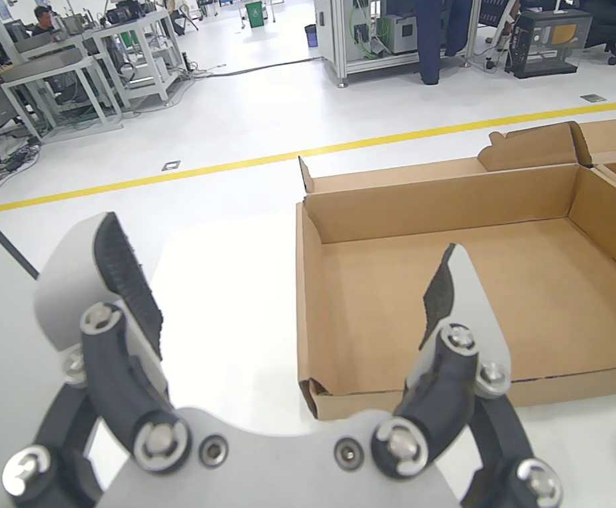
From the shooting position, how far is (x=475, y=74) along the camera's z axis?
2.663 metres

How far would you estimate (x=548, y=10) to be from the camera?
248.5 centimetres

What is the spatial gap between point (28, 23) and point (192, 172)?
3698 mm

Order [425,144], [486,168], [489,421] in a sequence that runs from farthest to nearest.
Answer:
1. [425,144]
2. [486,168]
3. [489,421]

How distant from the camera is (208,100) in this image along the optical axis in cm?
307.0

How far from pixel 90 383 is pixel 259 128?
260.2 centimetres

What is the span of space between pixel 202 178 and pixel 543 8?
3.128 meters

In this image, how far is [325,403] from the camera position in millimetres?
221

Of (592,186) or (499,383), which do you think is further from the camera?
(592,186)

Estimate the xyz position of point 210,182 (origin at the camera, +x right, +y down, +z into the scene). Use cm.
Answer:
(-62.2, -46.1, 197.6)

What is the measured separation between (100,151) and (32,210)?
0.817 meters

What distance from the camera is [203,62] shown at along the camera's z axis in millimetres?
4052

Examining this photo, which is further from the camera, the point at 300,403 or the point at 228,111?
the point at 228,111

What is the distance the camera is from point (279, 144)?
222.5 centimetres

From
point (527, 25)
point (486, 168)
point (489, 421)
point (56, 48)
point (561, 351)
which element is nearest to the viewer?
point (489, 421)

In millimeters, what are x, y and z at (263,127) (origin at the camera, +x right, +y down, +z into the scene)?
(-350, -1005, 2444)

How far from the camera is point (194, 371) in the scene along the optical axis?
0.994 feet

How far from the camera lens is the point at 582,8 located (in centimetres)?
258.5

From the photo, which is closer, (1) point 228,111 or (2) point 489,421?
(2) point 489,421

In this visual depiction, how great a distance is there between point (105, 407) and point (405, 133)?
2.309 meters

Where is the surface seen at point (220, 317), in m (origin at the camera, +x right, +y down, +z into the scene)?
(-0.095, 0.069, 0.346)

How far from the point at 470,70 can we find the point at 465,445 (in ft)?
10.792

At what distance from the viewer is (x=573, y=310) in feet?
0.976
